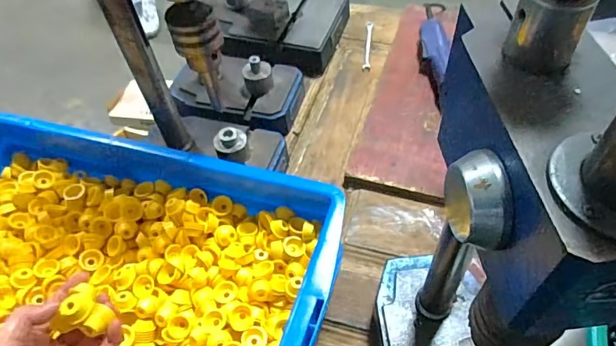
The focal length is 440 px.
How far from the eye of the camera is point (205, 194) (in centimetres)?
54.4

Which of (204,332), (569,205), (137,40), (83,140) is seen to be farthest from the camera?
(83,140)

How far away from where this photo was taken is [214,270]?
48.3 cm

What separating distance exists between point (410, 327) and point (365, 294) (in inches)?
3.38

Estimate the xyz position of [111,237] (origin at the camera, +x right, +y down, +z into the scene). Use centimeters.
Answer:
(-23.1, 7.7, 53.1)

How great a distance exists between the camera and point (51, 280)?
0.491 m

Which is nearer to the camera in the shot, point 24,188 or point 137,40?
point 137,40

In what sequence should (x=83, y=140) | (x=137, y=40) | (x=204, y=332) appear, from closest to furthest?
(x=204, y=332) → (x=137, y=40) → (x=83, y=140)

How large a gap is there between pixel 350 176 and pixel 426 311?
22.4 centimetres

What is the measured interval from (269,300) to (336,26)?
1.698 ft

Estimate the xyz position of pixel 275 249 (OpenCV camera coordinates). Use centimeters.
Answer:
(-3.6, 8.8, 49.8)

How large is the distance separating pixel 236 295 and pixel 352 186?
0.234m

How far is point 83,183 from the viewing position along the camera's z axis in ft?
1.871

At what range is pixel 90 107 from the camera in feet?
5.349

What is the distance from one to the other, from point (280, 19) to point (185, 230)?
41.9cm

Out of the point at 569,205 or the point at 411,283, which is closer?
the point at 569,205

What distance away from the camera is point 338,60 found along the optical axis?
79.2 centimetres

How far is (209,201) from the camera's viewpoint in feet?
1.765

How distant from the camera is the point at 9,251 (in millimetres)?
508

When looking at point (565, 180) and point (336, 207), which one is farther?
point (336, 207)

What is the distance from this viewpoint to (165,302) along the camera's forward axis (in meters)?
0.474

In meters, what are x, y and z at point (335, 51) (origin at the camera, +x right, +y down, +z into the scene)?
(0.053, -0.222, 0.811)

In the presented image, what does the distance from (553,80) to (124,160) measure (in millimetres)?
505
